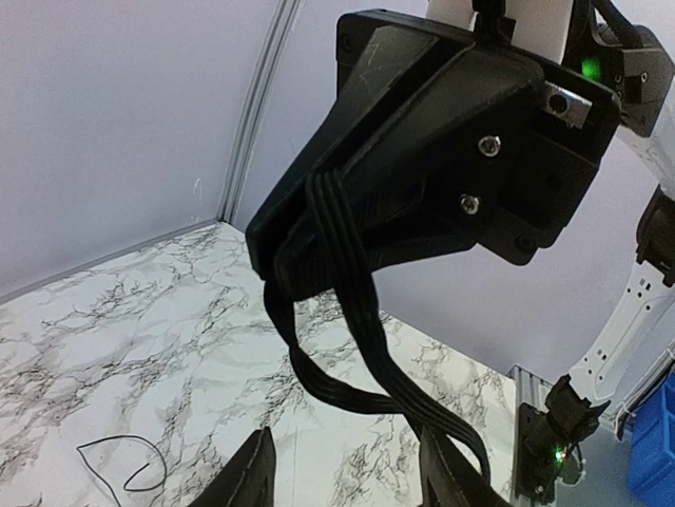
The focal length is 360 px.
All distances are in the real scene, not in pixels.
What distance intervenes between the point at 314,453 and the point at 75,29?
59.5cm

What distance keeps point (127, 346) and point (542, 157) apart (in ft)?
1.534

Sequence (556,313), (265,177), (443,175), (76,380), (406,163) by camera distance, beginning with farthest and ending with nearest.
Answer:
(265,177)
(556,313)
(76,380)
(443,175)
(406,163)

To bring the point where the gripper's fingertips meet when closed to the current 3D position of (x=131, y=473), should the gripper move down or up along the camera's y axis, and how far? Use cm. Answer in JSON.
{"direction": "down", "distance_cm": 15.1}

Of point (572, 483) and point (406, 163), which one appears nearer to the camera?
point (406, 163)

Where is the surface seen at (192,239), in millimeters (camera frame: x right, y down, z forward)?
(-300, -42, 661)

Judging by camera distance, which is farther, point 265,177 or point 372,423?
point 265,177

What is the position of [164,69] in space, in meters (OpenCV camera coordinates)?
(-0.287, -0.304, 0.461)

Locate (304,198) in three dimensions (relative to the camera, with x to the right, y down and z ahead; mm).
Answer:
(-8, -13, 74)

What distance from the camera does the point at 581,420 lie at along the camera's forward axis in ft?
1.203

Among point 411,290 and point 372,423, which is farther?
point 411,290

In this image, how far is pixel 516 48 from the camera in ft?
0.287

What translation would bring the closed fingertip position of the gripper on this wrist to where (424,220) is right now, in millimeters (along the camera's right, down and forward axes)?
(24, -66, 16)

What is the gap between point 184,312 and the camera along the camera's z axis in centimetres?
48.2

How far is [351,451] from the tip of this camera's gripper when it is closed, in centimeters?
33.2

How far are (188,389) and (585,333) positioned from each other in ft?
2.273

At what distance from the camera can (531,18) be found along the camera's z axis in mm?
82

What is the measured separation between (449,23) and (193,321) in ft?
1.576

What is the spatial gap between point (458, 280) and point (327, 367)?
12.40 inches

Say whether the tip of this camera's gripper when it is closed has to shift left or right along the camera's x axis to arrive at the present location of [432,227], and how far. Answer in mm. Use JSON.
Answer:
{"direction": "right", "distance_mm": 27}

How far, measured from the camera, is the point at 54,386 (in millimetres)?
291

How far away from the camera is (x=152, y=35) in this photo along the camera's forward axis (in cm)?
40.4

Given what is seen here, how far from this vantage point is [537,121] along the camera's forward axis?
3.45 inches

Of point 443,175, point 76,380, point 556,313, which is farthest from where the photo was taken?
point 556,313

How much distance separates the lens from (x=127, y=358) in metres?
0.371

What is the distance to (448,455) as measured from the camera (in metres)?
0.073

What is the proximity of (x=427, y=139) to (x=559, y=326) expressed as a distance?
68.4 cm
